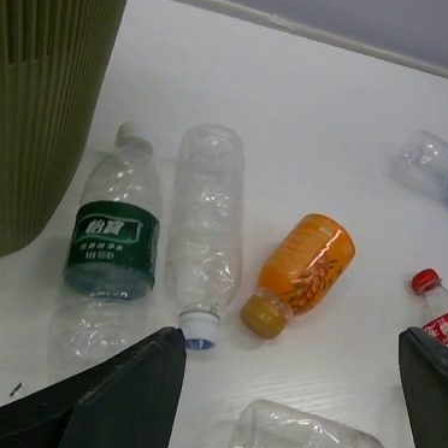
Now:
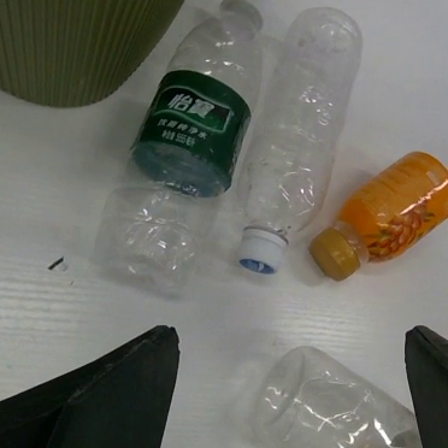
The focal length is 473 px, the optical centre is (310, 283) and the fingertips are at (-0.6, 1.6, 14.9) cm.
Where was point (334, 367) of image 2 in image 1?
[284, 412]
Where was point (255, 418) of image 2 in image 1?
out of view
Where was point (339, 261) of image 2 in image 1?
[267, 322]
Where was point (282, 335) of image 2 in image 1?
[236, 399]
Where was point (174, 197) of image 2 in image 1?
[106, 303]
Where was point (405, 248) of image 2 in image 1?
[321, 295]
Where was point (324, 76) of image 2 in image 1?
[217, 177]
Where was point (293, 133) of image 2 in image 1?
[201, 227]
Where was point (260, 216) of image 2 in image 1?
[190, 301]
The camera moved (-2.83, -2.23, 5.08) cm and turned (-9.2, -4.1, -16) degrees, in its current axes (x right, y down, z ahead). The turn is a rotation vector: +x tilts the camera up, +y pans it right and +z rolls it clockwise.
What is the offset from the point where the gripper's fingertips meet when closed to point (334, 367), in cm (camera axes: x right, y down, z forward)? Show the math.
Match in image 1: (284, 412)
Lens distortion: small
With the camera's turn undone = (284, 412) rotated by (9.2, 4.1, 16) degrees = (295, 327)
Shift in y = 327 - 367 = -40 px
Pixels from centre = 327 - 283 = 44 px
Depth = (focal length · move down - pixels from centre · move ahead) / shift = (473 · (-2.23) - 44 · 5.08) / (-40) = (-1054.79 - 223.52) / (-40) = -1278.31 / (-40) = 32.0 cm
Right of the camera = (x - centre x) · depth / focal length = (334 - 310) · 32.0 / 473 = 1.6 cm
Down from the camera = (y - centre y) · depth / focal length = (367 - 283) · 32.0 / 473 = 5.7 cm
Offset = (right, down, depth) - fingertips = (1.6, 5.7, 32.0) - (-0.6, 1.6, 14.9) = (2.2, 4.1, 17.1) cm
Would the fingertips close on that exact spot? no
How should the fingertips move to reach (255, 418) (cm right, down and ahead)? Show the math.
Match in image 1: out of view, so can't triangulate
Depth ≈ 32.5 cm
Right of the camera = (x - centre x) · depth / focal length = (255 - 310) · 32.5 / 473 = -3.8 cm
Down from the camera = (y - centre y) · depth / focal length = (418 - 283) · 32.5 / 473 = 9.3 cm
Offset = (right, down, depth) - fingertips = (-3.8, 9.3, 32.5) - (-0.6, 1.6, 14.9) = (-3.2, 7.7, 17.6) cm
Would the fingertips close on that exact spot? no
